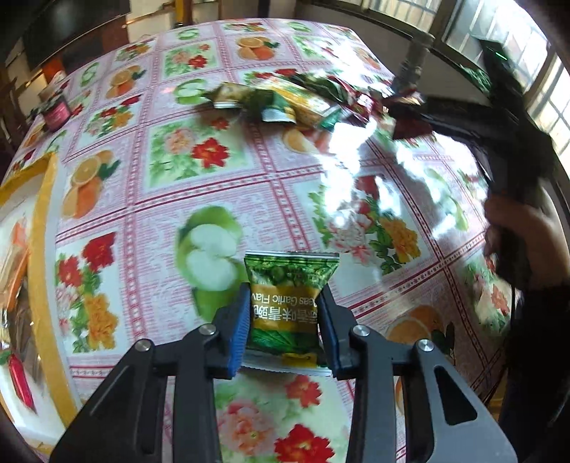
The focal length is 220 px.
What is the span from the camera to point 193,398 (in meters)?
0.044

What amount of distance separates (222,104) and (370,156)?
0.524ft

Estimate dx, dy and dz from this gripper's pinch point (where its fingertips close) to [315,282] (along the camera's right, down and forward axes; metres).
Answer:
(0.017, -0.011, -0.022)

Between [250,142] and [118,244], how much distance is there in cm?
14.7

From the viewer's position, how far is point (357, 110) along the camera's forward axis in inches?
8.97

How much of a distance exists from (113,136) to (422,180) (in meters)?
0.363

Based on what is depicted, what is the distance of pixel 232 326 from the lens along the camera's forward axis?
8.0cm

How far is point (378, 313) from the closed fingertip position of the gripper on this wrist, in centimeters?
7.0

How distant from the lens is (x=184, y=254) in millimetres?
137

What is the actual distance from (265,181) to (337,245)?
77 mm

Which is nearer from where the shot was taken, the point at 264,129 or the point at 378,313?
the point at 378,313

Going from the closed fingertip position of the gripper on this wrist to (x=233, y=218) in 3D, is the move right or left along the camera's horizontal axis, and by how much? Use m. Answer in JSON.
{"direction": "left", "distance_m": 0.035}

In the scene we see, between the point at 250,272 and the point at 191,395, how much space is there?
0.073 meters

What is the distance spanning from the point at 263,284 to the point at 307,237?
2.26 inches

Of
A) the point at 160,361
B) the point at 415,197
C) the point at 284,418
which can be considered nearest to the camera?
the point at 160,361

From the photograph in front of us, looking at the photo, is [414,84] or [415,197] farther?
[414,84]

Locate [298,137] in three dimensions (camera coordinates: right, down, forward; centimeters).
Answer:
(1.6, -9.8, 20.4)

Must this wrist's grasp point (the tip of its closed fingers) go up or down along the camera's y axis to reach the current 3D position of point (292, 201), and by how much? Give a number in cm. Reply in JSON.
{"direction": "up", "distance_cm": 6.1}

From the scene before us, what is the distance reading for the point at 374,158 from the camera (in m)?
0.207

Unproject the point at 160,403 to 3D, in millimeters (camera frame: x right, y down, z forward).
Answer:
(-42, 57, 49)

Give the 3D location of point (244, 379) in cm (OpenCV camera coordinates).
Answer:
(-2.2, 8.5, 10.8)

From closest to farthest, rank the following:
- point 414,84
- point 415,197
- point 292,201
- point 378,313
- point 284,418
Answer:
point 284,418, point 378,313, point 292,201, point 415,197, point 414,84

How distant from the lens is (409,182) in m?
0.199

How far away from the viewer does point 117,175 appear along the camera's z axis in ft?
0.522

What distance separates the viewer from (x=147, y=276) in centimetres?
12.6

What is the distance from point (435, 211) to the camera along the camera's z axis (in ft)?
0.615

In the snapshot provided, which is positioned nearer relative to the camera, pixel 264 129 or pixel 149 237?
pixel 149 237
